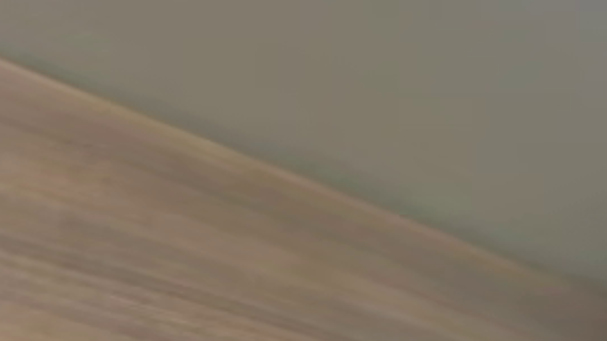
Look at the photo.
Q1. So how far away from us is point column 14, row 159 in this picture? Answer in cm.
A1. ~46 centimeters

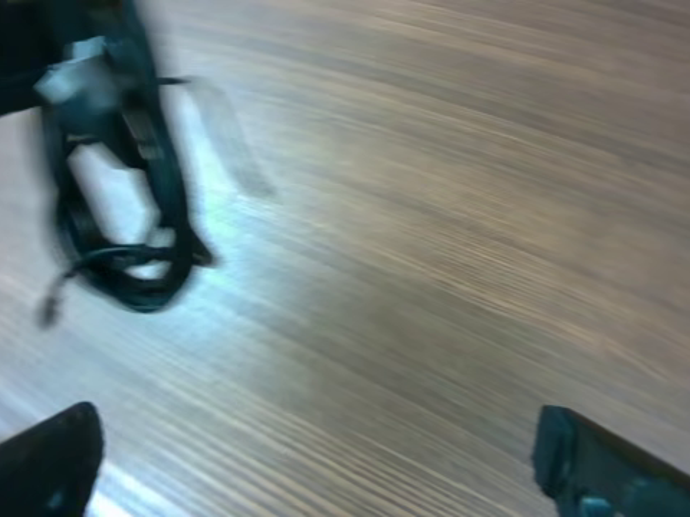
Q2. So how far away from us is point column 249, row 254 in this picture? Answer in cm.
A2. ~38 centimeters

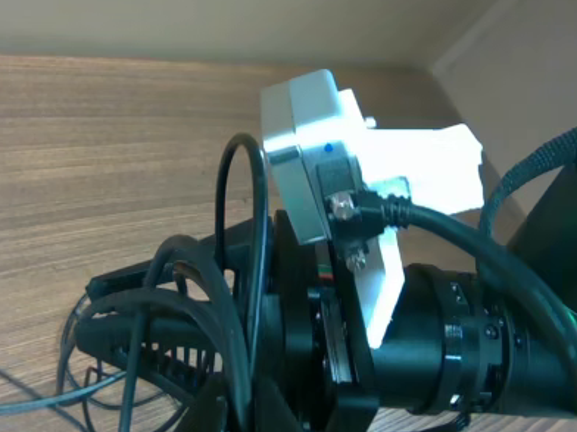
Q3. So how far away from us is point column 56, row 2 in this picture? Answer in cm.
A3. ~53 centimeters

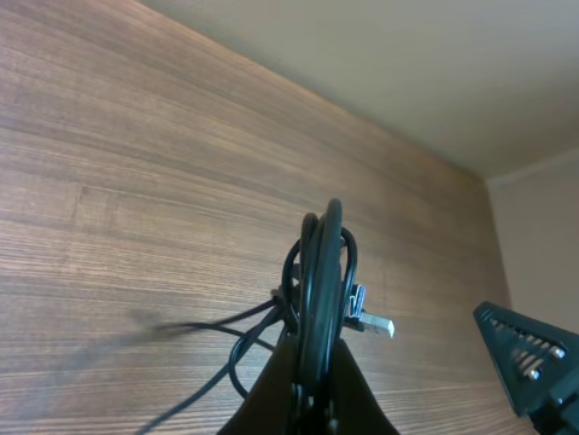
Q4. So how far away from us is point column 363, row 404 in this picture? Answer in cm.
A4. ~6 centimeters

